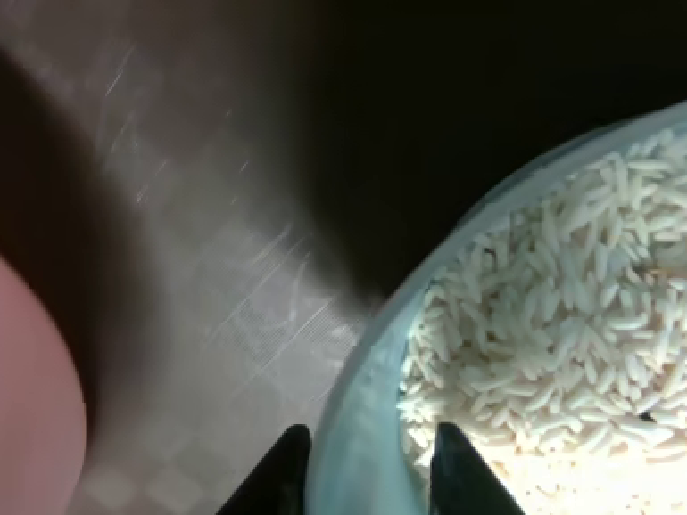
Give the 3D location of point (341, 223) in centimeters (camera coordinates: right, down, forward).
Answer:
(0.0, -0.6, 11.1)

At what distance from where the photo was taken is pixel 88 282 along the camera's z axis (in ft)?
0.408

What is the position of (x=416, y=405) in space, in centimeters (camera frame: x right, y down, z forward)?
(1.4, 2.8, 11.1)

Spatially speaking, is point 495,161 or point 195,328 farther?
point 195,328

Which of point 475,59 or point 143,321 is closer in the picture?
point 475,59

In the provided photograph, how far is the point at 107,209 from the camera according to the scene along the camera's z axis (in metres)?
0.117

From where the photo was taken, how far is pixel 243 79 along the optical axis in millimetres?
104

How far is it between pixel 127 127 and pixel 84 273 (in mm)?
34

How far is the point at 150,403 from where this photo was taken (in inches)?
5.28

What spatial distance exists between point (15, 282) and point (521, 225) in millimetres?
102

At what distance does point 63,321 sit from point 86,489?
0.048 m

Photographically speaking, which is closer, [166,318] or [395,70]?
[395,70]

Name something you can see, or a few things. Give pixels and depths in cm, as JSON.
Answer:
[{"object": "light-blue bowl", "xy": [389, 366], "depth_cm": 10.5}]

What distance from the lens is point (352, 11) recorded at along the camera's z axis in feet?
0.317

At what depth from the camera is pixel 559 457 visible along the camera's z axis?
110mm

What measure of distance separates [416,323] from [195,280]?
47 mm

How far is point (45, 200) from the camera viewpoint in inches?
4.67

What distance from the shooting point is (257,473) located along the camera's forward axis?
7.9 centimetres
